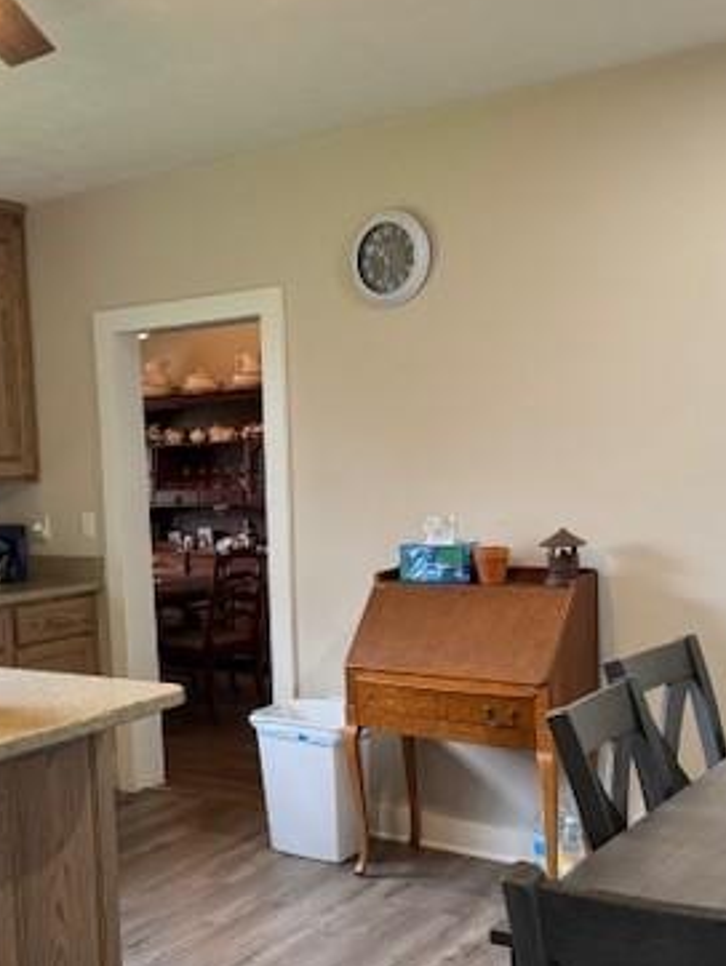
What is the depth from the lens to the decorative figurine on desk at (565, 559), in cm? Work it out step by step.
Edge pixels: (562, 527), (562, 584)
Real span across the view ≈ 17.0 cm
Span in the image = 584 − 527 = 57 px
Focal length ≈ 1210 px
Depth = focal length × real span / span in the image = 1210 × 17.0 / 57 = 360.9 cm
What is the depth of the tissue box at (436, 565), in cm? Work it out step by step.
Edge pixels: (397, 564), (474, 565)
Real span across the view ≈ 23.9 cm
Span in the image = √((474 − 397)² + (565 − 564)²) = 77 px
Depth = focal length × real span / span in the image = 1210 × 23.9 / 77 = 375.6 cm
